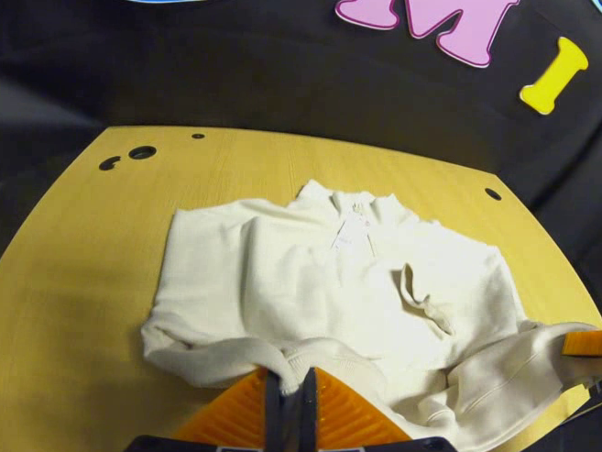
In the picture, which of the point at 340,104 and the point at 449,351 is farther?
the point at 340,104

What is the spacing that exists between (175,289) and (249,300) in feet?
0.270

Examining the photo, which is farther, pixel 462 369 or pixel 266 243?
pixel 266 243

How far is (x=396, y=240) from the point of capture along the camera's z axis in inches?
16.97

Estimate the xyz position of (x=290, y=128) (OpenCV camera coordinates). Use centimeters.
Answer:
(-2.3, -24.4, 61.6)

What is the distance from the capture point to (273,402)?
0.306ft

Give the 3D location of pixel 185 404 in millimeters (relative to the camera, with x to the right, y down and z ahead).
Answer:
(-103, 178, 200)

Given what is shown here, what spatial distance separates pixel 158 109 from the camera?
51.2 centimetres

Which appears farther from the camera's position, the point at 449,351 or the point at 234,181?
the point at 234,181

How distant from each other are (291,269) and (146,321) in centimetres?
17.8

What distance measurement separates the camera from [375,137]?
0.643 metres

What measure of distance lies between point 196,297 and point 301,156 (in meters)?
0.398

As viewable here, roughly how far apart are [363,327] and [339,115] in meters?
0.493

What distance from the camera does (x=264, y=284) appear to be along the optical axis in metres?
0.306

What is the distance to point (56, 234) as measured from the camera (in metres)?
0.311

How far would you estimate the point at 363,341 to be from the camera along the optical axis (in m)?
0.277

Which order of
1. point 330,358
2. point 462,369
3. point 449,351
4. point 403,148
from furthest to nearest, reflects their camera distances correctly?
point 403,148 > point 449,351 > point 462,369 > point 330,358

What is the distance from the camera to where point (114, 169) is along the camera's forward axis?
0.441 metres

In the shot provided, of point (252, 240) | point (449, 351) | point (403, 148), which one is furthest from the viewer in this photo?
point (403, 148)

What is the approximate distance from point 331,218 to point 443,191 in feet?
1.105

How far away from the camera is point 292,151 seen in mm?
586

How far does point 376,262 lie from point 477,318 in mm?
163

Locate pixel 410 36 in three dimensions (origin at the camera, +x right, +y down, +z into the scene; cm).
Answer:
(20.5, -40.5, 41.0)
